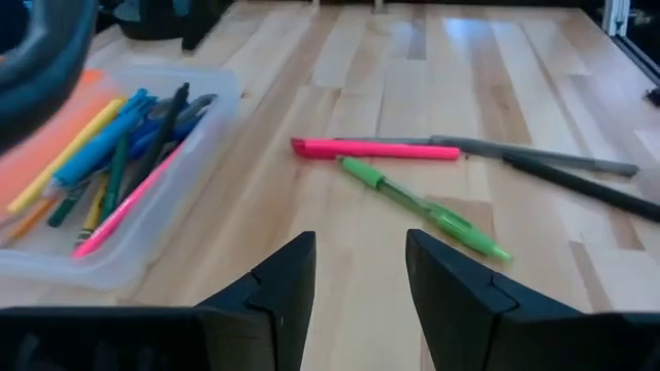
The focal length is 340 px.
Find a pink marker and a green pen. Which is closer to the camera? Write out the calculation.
Pink marker: pixel (376, 152), depth ≈ 27.2 cm
Green pen: pixel (423, 210), depth ≈ 22.9 cm
Depths: 22.9 < 27.2
Closer to the camera: green pen
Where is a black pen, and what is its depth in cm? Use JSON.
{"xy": [597, 191], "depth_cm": 23.3}
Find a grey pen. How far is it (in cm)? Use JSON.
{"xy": [536, 156], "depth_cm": 26.6}
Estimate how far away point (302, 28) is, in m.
0.491
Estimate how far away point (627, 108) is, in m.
0.317
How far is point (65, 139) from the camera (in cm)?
27.4
